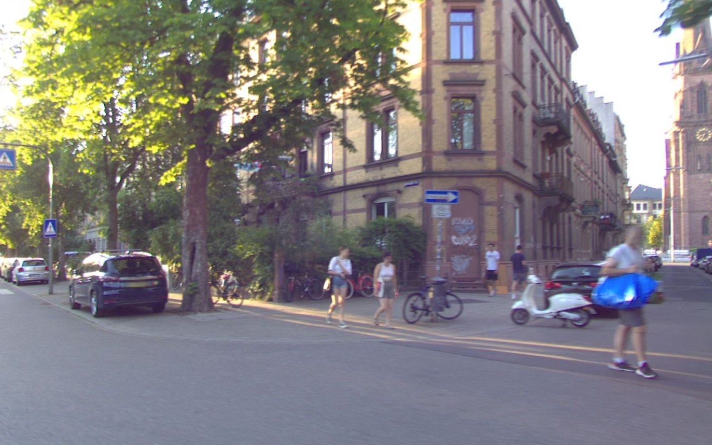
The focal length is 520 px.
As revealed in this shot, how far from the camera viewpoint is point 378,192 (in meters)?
22.6

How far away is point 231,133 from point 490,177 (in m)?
10.4

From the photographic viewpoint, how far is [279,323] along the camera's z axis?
1158 cm

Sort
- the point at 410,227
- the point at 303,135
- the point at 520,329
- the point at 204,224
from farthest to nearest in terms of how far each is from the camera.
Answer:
1. the point at 410,227
2. the point at 303,135
3. the point at 204,224
4. the point at 520,329

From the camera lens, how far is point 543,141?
2806cm

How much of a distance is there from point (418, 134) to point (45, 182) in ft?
67.2

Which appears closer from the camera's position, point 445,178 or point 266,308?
point 266,308

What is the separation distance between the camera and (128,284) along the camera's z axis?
41.2 ft

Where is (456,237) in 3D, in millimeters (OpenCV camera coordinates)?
(3875, 603, 20644)

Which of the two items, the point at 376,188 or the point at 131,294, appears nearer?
the point at 131,294

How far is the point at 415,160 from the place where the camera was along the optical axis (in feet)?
69.1

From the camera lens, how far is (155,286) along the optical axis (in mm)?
13062

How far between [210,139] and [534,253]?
1831 cm

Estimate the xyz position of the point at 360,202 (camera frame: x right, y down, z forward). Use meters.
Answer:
(0.17, -0.86, 23.52)

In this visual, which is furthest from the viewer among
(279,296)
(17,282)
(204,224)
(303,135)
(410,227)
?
(17,282)

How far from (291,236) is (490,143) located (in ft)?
29.4

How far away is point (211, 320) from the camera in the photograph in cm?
1215

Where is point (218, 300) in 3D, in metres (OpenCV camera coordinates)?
(-4.77, 2.62, 17.47)

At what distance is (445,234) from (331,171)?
751 centimetres

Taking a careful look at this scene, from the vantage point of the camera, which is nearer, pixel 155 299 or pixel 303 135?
pixel 155 299

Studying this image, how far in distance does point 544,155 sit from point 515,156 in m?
7.02

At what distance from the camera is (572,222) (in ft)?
119

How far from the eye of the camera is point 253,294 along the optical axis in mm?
16718
